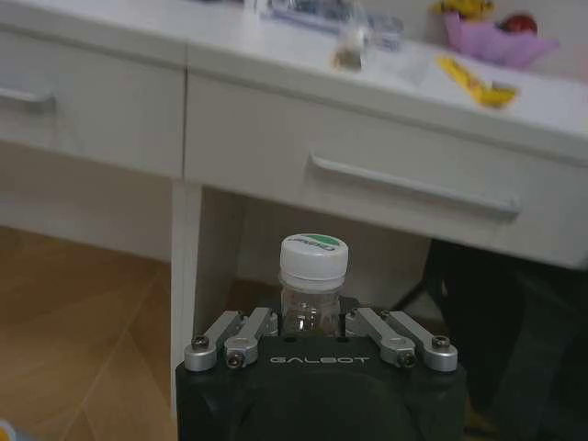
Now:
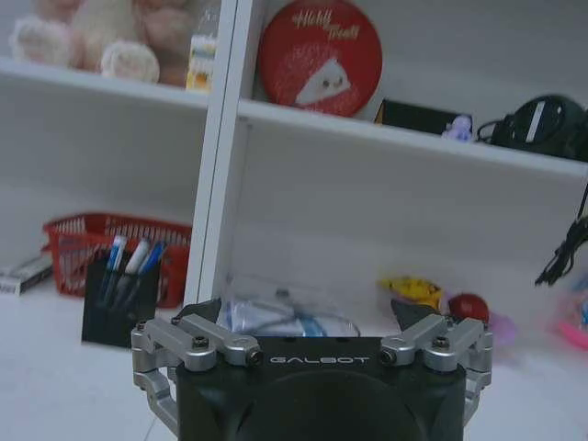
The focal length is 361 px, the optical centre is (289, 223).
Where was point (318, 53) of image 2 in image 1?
out of view
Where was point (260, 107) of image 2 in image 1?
out of view
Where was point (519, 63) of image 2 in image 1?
out of view
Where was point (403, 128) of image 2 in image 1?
out of view
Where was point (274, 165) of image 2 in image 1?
out of view
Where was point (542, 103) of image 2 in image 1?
out of view
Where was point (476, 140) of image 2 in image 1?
out of view
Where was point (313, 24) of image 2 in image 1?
out of view
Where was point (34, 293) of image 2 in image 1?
out of view
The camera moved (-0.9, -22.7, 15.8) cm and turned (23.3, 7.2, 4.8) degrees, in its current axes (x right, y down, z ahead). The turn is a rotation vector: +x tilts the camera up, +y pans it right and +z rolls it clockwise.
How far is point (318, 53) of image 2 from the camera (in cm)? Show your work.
Match in image 1: out of view, so can't triangulate
Depth ≈ 61.7 cm
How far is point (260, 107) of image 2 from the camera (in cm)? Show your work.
Match in image 1: out of view, so can't triangulate
Depth ≈ 47.4 cm
